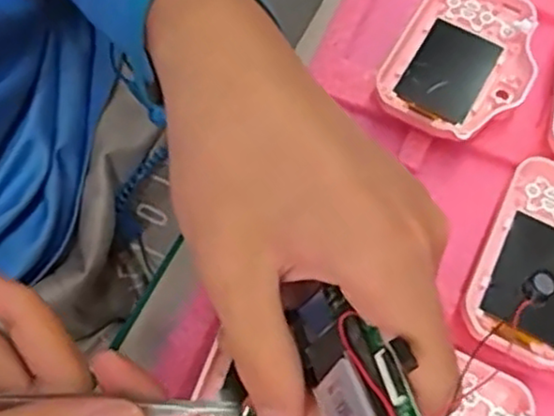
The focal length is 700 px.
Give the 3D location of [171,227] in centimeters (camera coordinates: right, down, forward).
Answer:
(-7.0, 1.3, 47.6)

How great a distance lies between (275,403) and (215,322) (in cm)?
6.5

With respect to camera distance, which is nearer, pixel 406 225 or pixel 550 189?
pixel 406 225

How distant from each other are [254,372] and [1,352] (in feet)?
0.29

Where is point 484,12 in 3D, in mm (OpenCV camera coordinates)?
(100, -94, 327)

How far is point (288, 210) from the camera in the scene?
0.21m

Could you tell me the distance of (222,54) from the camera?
0.23 m

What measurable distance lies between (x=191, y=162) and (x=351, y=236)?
0.186 feet

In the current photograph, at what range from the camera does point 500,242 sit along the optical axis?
0.28 metres

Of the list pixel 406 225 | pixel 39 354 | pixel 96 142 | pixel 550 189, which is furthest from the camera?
pixel 96 142

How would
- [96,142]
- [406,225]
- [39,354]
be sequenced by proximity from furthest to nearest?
[96,142]
[39,354]
[406,225]

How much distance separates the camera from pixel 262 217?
0.697 feet

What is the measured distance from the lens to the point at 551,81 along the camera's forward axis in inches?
12.43

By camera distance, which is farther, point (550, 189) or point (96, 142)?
point (96, 142)

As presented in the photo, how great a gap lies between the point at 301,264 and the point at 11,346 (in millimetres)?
110

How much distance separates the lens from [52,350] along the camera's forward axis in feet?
0.80

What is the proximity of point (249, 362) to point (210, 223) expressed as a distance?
0.158ft

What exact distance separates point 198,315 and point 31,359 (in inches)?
2.58

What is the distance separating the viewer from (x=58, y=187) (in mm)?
433

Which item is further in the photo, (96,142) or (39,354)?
(96,142)

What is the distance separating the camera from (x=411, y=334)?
7.98 inches

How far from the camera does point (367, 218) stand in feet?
0.68

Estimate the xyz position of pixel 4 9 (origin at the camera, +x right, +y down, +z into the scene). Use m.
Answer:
(-0.134, -0.098, 0.351)
